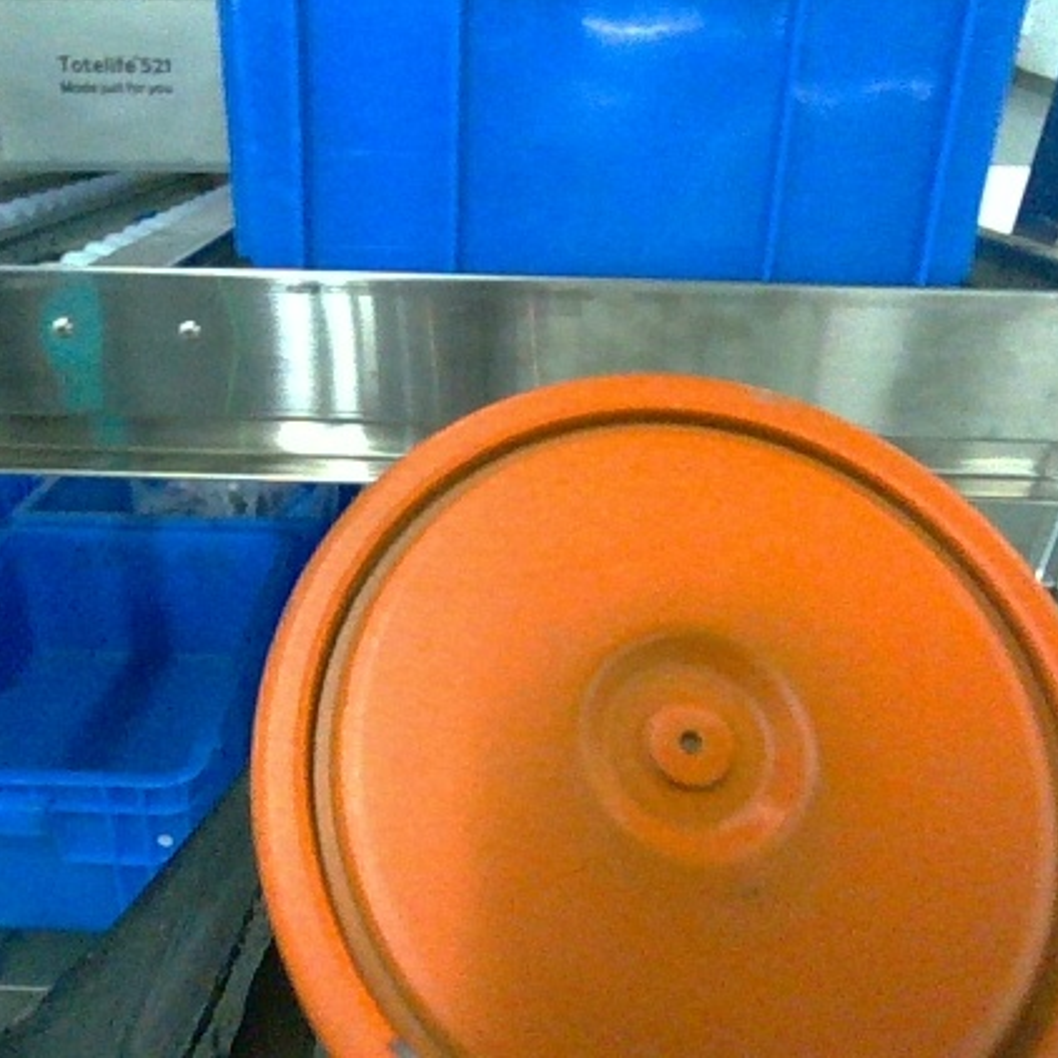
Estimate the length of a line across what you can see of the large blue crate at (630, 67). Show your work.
Real size ≈ 32.1 cm
Endpoints: (223, 60), (1008, 74)
Apparent size = √((1008 − 223)² + (74 − 60)²) = 785 px
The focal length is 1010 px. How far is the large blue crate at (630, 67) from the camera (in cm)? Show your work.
Depth = focal length × real size ÷ apparent size = 1010 × 32.1 ÷ 785 = 41.3 cm
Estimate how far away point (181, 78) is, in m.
1.04
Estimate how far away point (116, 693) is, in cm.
108.1
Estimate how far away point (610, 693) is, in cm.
6.9
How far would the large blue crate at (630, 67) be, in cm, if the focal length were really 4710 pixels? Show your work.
Depth = focal length × real size ÷ apparent size = 4710 × 32.1 ÷ 785 = 192.6 cm
